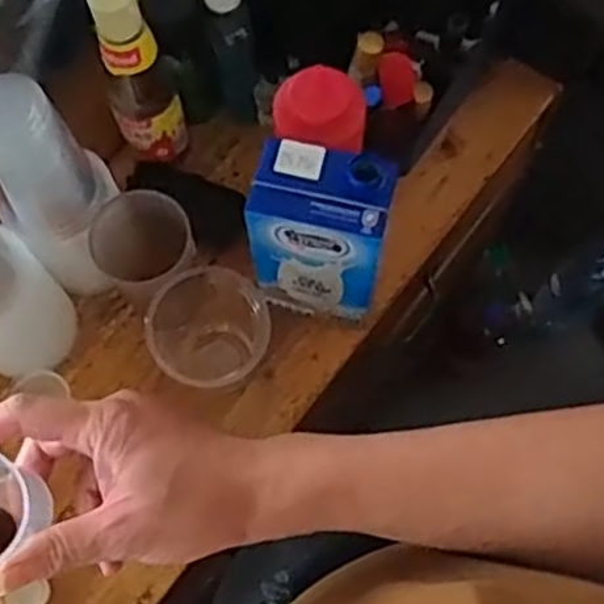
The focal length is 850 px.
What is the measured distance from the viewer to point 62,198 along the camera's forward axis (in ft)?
2.078

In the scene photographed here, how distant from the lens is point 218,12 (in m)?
0.686

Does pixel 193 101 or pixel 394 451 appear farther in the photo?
pixel 193 101

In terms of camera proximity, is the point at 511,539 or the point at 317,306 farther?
the point at 317,306

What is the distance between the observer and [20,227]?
2.103ft

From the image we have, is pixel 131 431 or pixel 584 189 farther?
pixel 584 189

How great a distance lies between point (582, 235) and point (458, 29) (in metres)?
0.890

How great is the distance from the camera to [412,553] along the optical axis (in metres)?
0.416

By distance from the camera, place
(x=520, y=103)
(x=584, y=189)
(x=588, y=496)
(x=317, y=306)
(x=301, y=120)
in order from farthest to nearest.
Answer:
(x=584, y=189), (x=520, y=103), (x=317, y=306), (x=301, y=120), (x=588, y=496)

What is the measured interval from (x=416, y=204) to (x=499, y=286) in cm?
80.9

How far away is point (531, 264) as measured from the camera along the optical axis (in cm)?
154.8

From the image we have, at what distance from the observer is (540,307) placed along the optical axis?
151.9 cm

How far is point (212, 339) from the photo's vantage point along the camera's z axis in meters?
0.726

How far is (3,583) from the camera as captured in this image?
14.48 inches

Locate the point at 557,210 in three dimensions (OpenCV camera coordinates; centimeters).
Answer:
(43.0, -15.3, 145.9)

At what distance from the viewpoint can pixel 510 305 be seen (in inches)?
61.06

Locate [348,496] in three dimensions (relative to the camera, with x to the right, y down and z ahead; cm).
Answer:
(2.1, 9.1, 39.2)

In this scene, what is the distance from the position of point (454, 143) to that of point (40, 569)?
1.856 ft

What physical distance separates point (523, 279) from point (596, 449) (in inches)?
47.82

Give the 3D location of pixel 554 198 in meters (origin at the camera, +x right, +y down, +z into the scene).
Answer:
(0.422, -0.171, 1.449)

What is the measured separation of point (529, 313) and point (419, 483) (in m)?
1.180

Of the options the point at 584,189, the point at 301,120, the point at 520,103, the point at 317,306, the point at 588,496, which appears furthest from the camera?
the point at 584,189

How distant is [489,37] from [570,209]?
0.644 m
